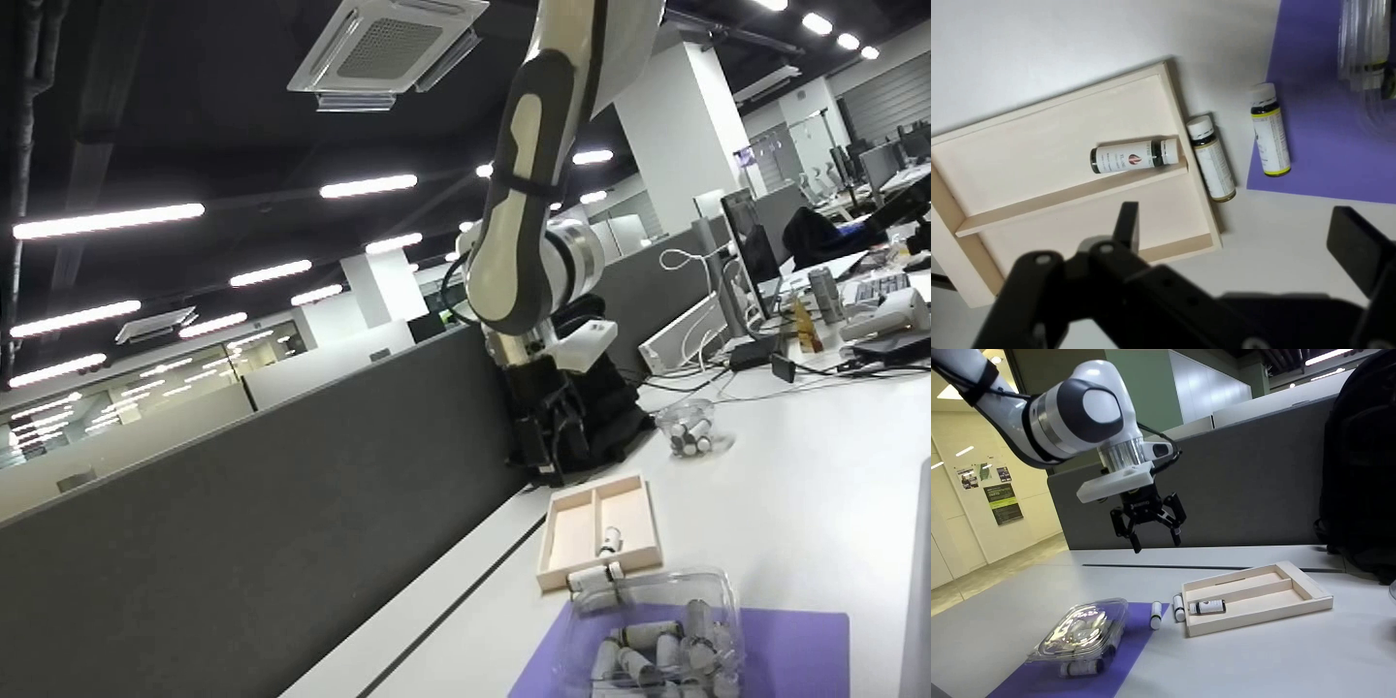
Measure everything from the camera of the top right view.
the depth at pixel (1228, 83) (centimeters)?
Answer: ~30.5cm
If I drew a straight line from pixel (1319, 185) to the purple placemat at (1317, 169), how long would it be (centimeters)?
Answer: ~1.7cm
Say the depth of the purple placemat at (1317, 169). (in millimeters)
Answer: ~327mm
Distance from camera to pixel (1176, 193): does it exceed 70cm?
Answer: no
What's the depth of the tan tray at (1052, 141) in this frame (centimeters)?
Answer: ~33.4cm
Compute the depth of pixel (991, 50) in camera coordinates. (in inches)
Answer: ~12.2in
